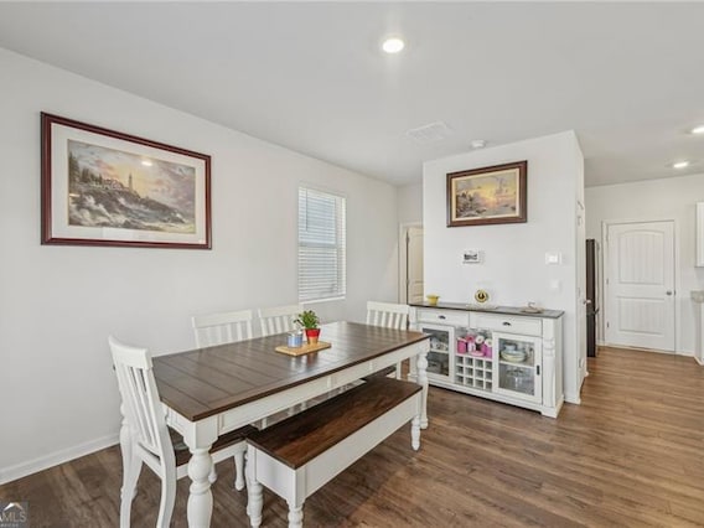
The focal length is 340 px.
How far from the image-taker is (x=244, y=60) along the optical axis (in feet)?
7.05

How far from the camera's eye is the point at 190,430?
132 centimetres

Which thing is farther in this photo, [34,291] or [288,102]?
[288,102]

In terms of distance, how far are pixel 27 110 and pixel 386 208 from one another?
14.1 ft

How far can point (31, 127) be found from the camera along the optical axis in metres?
2.15

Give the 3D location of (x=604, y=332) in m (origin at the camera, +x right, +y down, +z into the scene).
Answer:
(4.13, 1.13, 5.63)

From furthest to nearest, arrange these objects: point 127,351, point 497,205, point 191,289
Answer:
point 497,205 > point 191,289 > point 127,351

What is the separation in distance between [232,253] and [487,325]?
2.59 meters

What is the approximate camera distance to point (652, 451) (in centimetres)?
244

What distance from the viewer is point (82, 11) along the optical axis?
68.2 inches

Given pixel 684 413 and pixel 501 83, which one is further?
pixel 684 413

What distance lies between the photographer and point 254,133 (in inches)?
133

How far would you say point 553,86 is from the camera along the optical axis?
2.48 metres

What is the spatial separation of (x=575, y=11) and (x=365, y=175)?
342 cm

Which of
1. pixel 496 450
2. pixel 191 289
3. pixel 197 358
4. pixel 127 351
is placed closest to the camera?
pixel 127 351

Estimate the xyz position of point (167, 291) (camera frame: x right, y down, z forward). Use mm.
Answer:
(-1536, 231, 2805)

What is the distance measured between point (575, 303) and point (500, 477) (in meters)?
1.92

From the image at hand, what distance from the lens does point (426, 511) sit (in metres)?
1.84

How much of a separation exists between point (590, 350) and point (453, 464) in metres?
3.85

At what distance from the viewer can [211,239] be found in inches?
122

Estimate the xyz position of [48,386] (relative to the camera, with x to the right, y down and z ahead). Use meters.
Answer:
(-2.00, 0.80, 2.21)

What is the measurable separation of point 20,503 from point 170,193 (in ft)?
7.11

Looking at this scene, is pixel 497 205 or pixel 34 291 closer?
pixel 34 291
